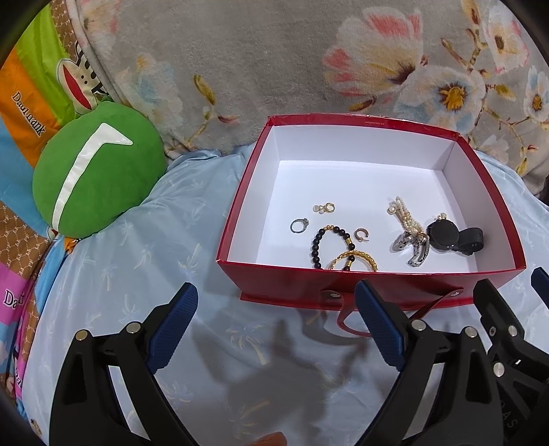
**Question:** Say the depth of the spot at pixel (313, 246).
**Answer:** 251 millimeters, roughly.

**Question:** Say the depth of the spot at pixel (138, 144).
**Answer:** 374 millimeters, roughly.

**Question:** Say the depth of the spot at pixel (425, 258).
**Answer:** 214 millimeters, roughly.

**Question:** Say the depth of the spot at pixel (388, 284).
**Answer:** 142 millimeters, roughly.

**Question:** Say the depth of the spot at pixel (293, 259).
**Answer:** 249 millimeters, roughly.

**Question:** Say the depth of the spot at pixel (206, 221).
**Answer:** 313 millimeters, roughly.

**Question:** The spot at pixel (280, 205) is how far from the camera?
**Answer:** It's 302 millimeters away.

